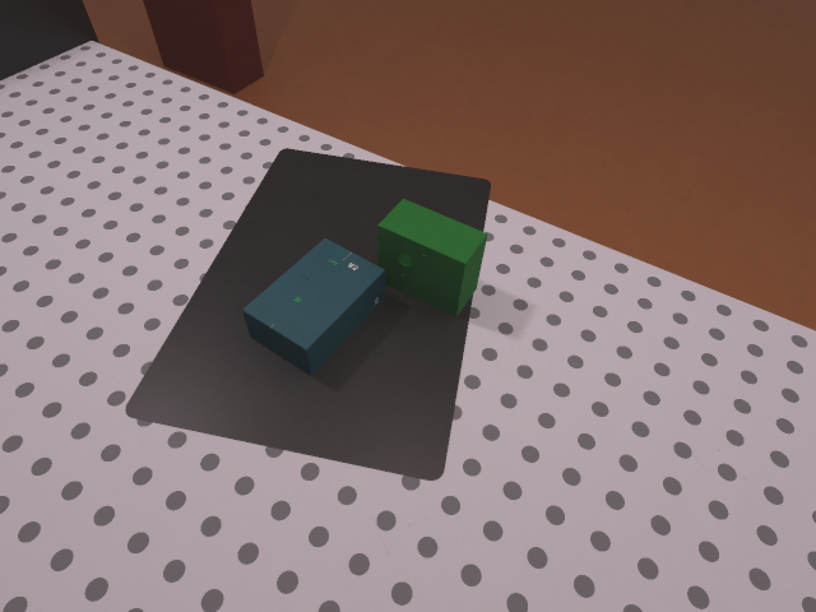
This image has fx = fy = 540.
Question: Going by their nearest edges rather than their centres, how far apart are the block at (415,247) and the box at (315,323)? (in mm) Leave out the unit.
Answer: 16

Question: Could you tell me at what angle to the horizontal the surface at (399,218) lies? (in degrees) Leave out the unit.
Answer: 0

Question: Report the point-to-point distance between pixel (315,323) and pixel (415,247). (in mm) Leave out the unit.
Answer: 127

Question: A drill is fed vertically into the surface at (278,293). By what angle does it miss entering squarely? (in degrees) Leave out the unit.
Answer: 0

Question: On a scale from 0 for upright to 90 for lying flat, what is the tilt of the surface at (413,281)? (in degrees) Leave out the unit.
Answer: 0

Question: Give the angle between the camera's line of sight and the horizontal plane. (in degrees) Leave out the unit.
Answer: 51

